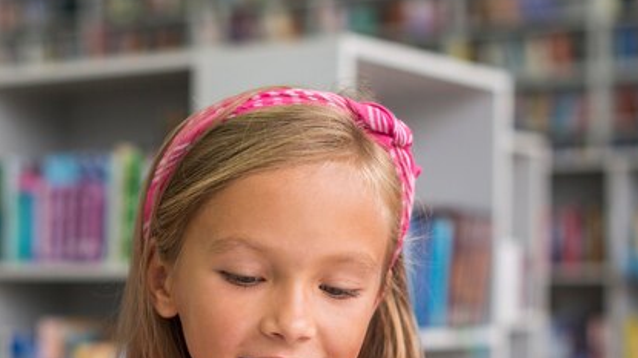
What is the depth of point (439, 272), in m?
2.730
